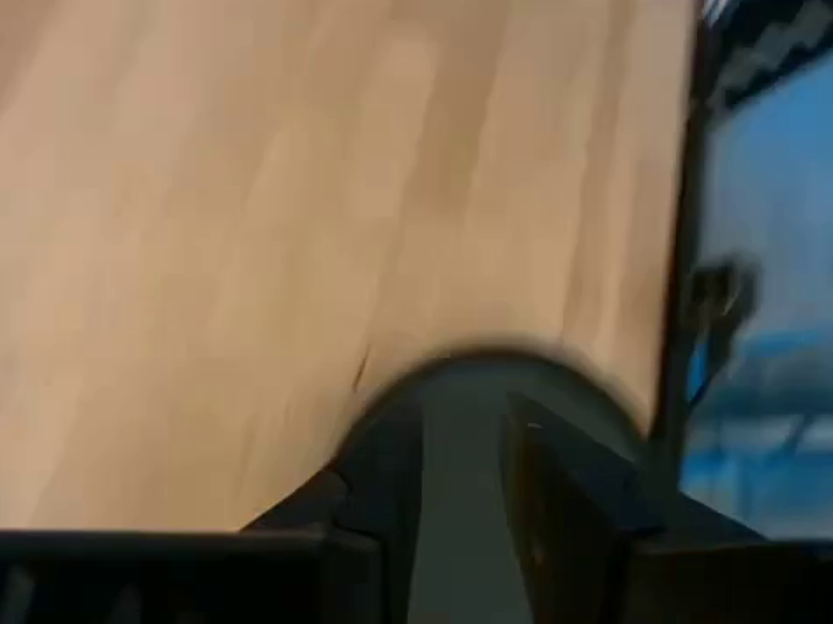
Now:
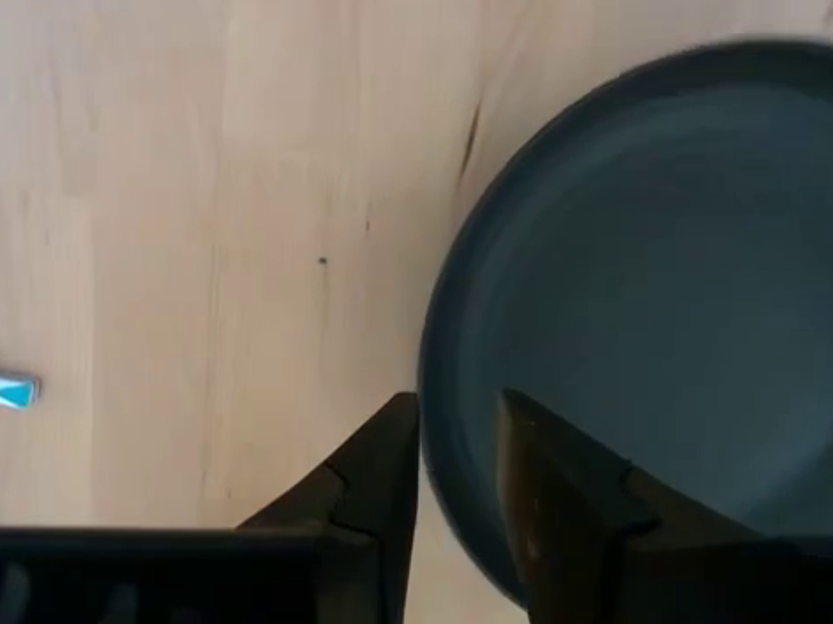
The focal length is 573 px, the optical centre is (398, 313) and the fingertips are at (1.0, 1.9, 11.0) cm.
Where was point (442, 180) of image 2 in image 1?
[340, 389]
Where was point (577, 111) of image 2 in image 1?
[443, 360]
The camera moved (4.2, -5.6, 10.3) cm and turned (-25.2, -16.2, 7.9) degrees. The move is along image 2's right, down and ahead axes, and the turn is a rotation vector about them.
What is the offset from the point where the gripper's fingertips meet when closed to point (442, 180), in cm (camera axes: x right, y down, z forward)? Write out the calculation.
Same point in image 1: (340, 389)
Lens distortion: small
Corrected for the turn = (340, 389) rotated by (25.2, 16.2, -7.9) degrees = (500, 125)
Disparity in x = 500 - 442 = 58 px
Pixels from centre = 500 - 398 = 102 px
Depth = (focal length · move right - pixels from centre · move ahead) / disparity = (573 · 4.2 - 102 · 10.3) / 58 = (2406.6 - 1050.6) / 58 = 1356 / 58 = 23.4 cm
Right of the camera = (x - centre x) · depth / focal length = (442 - 398) · 23.4 / 573 = 1.8 cm
Down from the camera = (y - centre y) · depth / focal length = (180 - 313) · 23.4 / 573 = -5.4 cm
Offset = (right, down, depth) - fingertips = (1.8, -5.4, 23.4) - (1.0, 1.9, 11.0) = (0.8, -7.3, 12.4) cm
Between the fingers? no
